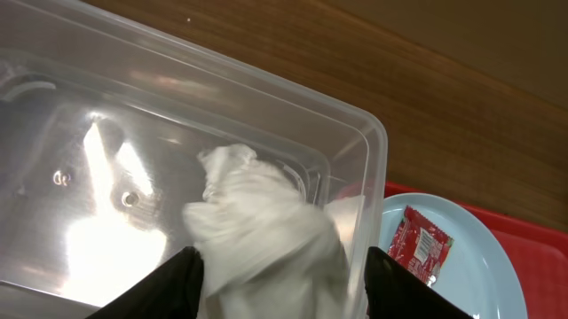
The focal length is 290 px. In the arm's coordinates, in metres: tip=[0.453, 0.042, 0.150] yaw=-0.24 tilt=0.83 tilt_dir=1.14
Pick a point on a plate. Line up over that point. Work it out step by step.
Plate: at (477, 284)
Where the gripper would land: (269, 263)
Gap right in the image ≈ 0.218 m
Gap up in the image ≈ -0.018 m
Image right, in the arm's axes = (cos(yaw), sin(yaw)) = (cos(-0.24), sin(-0.24)) = (0.971, -0.238)
Image up, in the arm's axes = (-sin(yaw), cos(yaw)) = (0.238, 0.971)
Move = gap right · image right + gap up · image up = 0.218 · (0.971, -0.238) + (-0.018) · (0.238, 0.971) = (0.207, -0.069) m
New position = tip + move = (0.453, 0.042) + (0.207, -0.069) = (0.660, -0.027) m
Distance to move = √(0.207² + (-0.069)²) = 0.218 m
Lined up before moving (within 0.02 m)? 0.218 ≥ 0.02, so no
